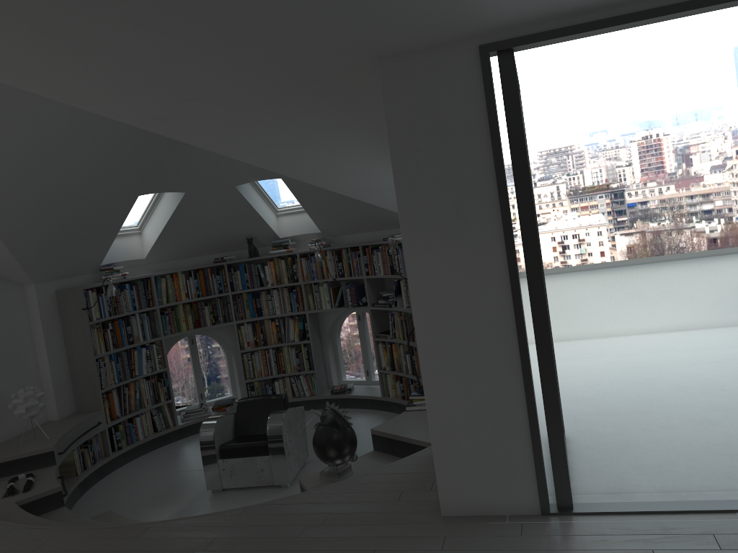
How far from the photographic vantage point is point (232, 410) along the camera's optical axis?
815 centimetres

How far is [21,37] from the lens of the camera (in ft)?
10.0

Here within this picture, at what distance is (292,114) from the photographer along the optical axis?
3.77 meters

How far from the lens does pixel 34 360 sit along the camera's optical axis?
266 inches

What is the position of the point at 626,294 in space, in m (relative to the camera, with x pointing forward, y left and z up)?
(6.80, -2.74, -0.39)

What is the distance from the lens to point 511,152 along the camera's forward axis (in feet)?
10.5

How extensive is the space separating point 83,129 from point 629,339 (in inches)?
218

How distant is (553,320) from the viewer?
702cm

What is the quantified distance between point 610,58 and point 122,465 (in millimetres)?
16722

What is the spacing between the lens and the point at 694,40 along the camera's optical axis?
16.9 m

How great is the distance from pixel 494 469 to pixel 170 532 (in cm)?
192

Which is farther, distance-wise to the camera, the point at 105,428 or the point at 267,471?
the point at 105,428

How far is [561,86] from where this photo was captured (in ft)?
62.0

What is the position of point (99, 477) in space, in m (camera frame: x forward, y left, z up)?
(6.78, 2.86, -2.33)

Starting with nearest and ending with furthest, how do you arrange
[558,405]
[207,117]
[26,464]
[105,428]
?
1. [558,405]
2. [207,117]
3. [26,464]
4. [105,428]

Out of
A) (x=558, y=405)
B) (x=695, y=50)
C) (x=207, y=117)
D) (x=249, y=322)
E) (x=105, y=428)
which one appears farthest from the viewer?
(x=695, y=50)

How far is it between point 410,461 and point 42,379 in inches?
178

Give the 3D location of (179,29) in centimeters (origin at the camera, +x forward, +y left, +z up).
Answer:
(304, 90, 108)

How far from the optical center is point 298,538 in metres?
3.42

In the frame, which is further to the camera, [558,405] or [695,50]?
[695,50]

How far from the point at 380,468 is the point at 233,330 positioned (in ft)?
15.3

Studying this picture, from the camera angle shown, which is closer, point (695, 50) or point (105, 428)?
point (105, 428)

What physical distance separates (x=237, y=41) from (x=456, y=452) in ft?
7.82
